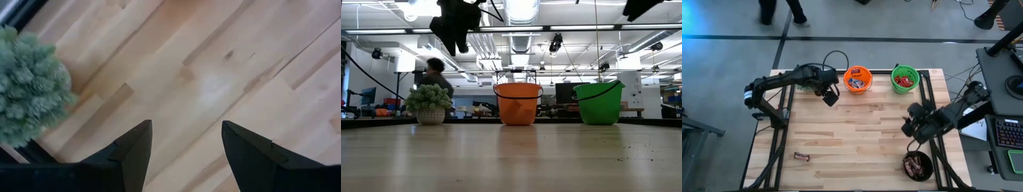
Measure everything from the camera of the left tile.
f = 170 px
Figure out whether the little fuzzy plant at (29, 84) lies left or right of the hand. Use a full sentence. From the hand's current position, the little fuzzy plant at (29, 84) is to the left.
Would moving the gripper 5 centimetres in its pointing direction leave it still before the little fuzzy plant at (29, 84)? yep
